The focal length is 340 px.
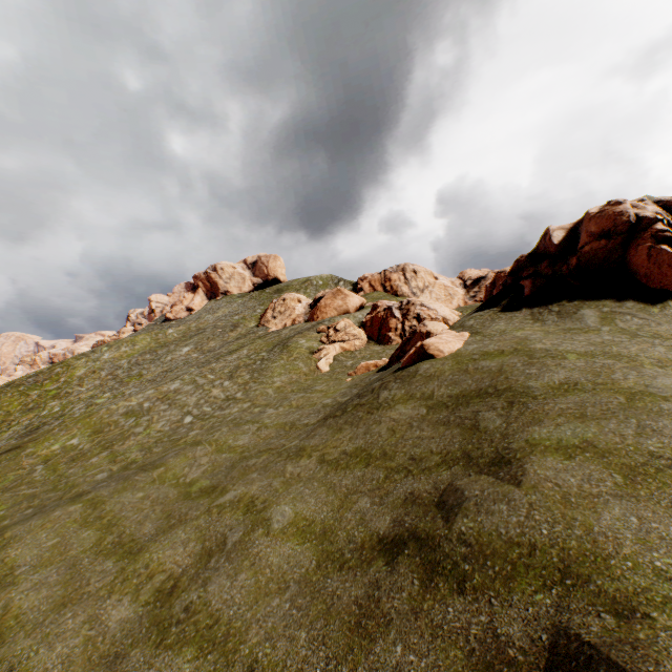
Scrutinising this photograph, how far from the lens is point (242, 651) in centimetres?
686

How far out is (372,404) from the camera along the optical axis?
51.3 feet

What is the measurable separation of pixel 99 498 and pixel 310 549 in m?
12.7

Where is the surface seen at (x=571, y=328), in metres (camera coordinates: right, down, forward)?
(11.13, -0.37, 15.87)

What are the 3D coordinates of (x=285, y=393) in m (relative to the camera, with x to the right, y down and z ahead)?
(-4.45, 4.99, 29.33)

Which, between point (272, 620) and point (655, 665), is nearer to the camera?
point (655, 665)

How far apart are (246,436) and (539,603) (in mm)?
17324

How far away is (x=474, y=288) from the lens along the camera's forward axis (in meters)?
70.4

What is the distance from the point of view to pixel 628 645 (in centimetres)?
404

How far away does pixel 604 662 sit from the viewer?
398 centimetres

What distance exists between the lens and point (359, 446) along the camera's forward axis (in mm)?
13008

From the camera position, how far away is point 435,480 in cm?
948

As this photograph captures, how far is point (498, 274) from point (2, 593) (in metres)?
37.6

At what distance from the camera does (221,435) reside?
21531 millimetres

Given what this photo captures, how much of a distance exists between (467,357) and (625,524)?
10.2 m

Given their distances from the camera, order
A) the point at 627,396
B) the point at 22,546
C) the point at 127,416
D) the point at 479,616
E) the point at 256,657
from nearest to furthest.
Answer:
the point at 479,616 → the point at 256,657 → the point at 627,396 → the point at 22,546 → the point at 127,416

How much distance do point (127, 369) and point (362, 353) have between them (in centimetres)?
4123

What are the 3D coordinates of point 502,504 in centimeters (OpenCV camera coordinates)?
(352, 357, 711)

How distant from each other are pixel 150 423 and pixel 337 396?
1718cm

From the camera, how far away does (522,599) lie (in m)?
5.40

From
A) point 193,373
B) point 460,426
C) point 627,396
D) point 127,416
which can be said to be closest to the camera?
point 627,396

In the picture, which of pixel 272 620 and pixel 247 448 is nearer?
pixel 272 620

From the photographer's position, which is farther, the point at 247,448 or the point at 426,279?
the point at 426,279
